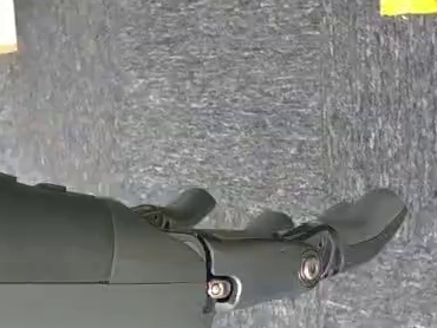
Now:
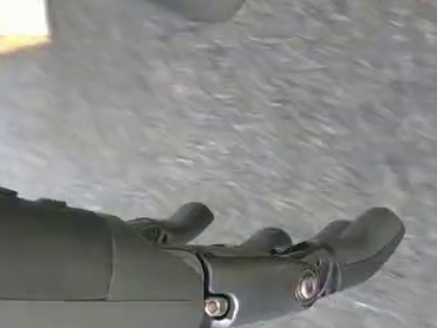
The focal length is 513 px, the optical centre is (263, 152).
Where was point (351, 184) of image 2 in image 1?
[321, 189]
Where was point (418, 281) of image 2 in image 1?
[385, 279]
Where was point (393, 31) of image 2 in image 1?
[362, 45]
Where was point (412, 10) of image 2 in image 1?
[379, 27]
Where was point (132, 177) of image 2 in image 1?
[104, 186]
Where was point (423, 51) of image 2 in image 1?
[389, 64]
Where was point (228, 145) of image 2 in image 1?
[202, 153]
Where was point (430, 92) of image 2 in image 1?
[395, 102]
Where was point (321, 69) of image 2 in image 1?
[294, 80]
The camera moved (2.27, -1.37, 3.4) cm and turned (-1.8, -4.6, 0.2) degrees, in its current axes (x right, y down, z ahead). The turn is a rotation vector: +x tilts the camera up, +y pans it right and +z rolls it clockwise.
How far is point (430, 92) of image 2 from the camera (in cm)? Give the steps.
In image 1: (395, 102)
Lens distortion: small
Corrected for the turn = (395, 102) rotated by (1.8, 4.6, -0.2) degrees = (440, 84)
Shift in x = 440 - 430 = 10 px
Pixels from centre = 440 - 263 = 177 px
Depth = (focal length · move right - pixels from centre · move ahead) / shift = (513 · 2.27 - 177 · 3.4) / 10 = (1164.51 - 601.8) / 10 = 562.71 / 10 = 56.3 cm
